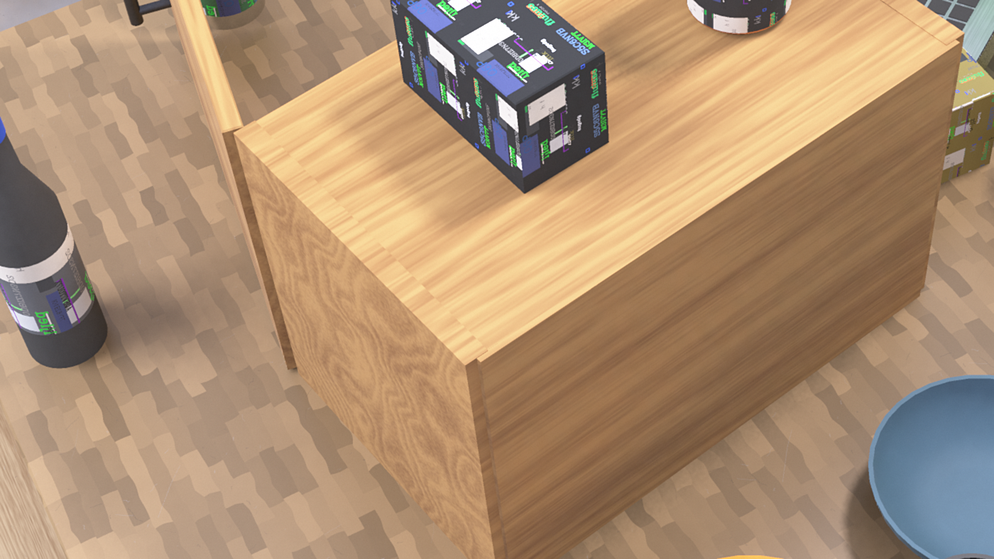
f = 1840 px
The scene depth at the box at column 507, row 81 is 103 cm.
The camera's distance to the spot at pixel column 716, row 422 comes out to 124 cm.
The distance from the camera to the spot at pixel column 934, row 41 is 113 cm.
From the lens, the spot at pixel column 956, row 272 is about 134 cm away.
The direct distance between the spot at pixel column 681, row 330 and the box at column 507, row 81 works out to 20 cm.
Between the spot at pixel column 681, row 330 and the spot at pixel column 170, row 189, the greater distance from the camera belongs to the spot at pixel column 170, row 189.
The camera's distance to the spot at pixel column 968, row 548 comes out to 119 cm.
